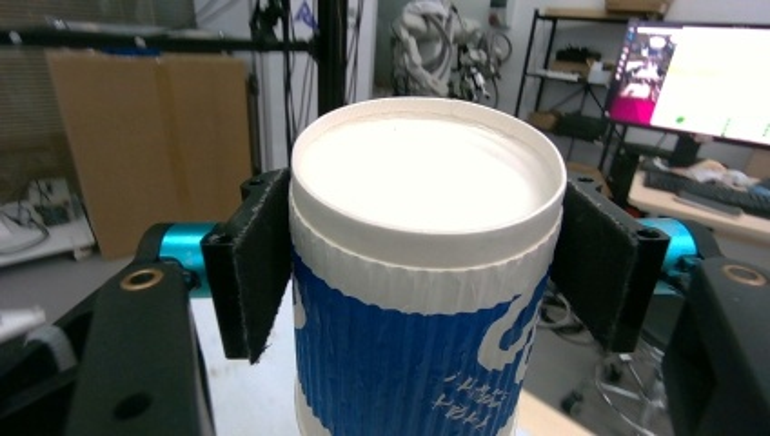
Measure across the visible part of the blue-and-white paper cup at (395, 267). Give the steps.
Actual span ≈ 5.2 cm
Edges: (295, 267), (547, 267)
Span in the image = 547 − 295 = 252 px
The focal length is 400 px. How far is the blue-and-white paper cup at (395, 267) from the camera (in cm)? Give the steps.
Distance from the camera = focal length × actual span / span in the image = 400 × 5.2 / 252 = 8.3 cm
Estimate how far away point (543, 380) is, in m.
1.398
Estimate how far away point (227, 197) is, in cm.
207.5
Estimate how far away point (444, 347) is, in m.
0.076
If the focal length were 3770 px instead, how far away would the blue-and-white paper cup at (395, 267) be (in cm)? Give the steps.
Distance from the camera = focal length × actual span / span in the image = 3770 × 5.2 / 252 = 77.8 cm
